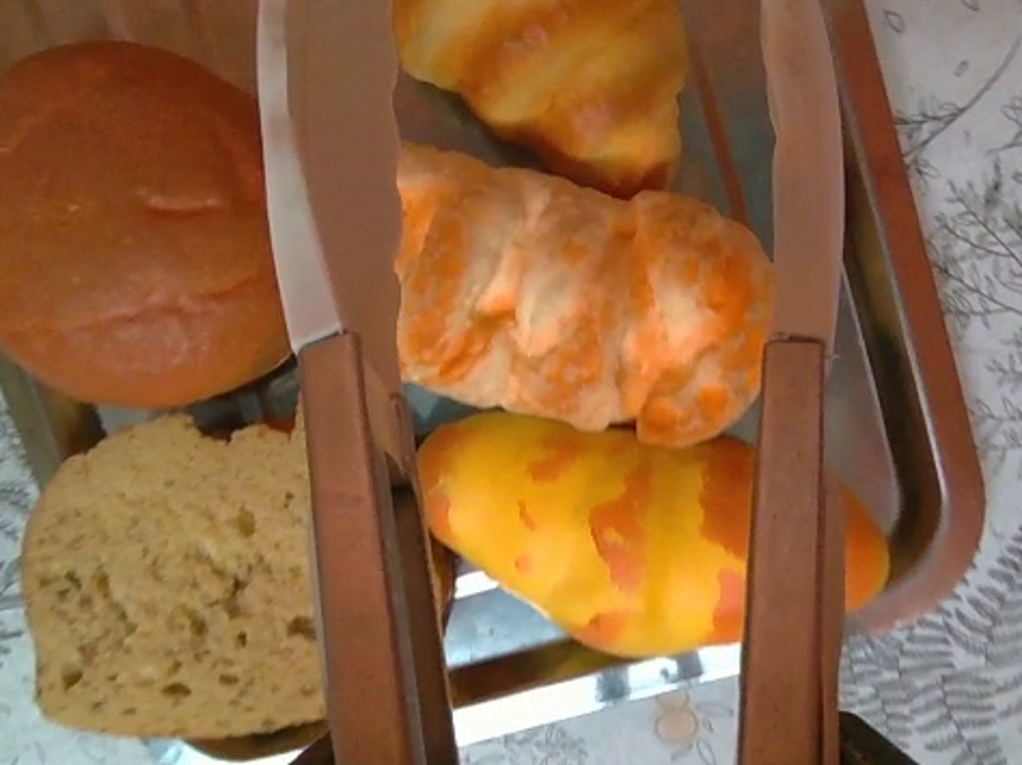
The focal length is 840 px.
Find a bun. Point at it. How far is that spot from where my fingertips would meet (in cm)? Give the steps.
Where the fingertips would meet: pixel (594, 758), depth: about 9.6 cm
Bun: pixel (111, 212), depth: about 19.2 cm
Ahead = object depth - fingertip depth = 19.2 - 9.6 = 9.6 cm
Right of the fingertips: about -10.9 cm
Down from the fingertips: about -9.3 cm
Distance = sqrt(ahead^2 + right^2 + down^2) = sqrt(9.6^2 + (-10.9)^2 + (-9.3)^2) = 17.2 cm
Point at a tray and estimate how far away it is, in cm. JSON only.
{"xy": [930, 492], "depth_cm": 23.2}
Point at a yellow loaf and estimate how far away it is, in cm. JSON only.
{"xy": [639, 535], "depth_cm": 20.5}
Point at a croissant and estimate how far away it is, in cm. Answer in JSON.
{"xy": [542, 29], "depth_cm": 19.0}
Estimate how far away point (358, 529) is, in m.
0.085
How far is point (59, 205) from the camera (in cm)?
19.2
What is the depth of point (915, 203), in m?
0.228
